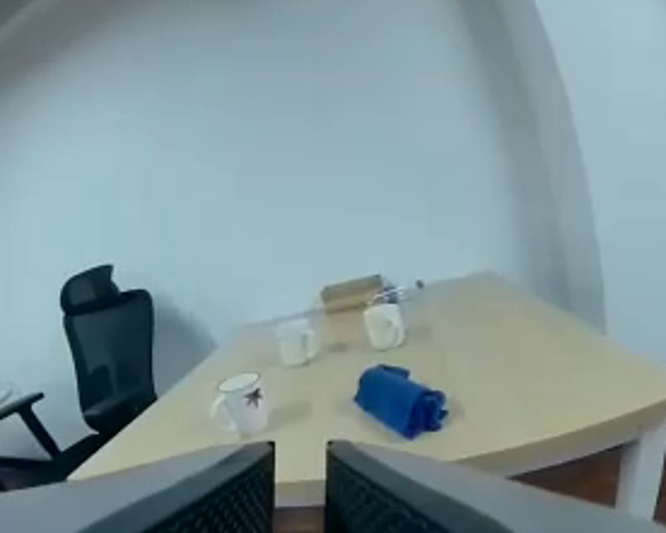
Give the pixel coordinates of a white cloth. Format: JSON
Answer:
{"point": null}
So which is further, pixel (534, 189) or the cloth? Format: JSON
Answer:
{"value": "pixel (534, 189)"}
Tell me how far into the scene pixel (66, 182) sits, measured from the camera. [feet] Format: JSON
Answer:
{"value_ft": 4.7}
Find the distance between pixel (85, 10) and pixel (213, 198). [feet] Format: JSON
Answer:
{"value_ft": 3.9}
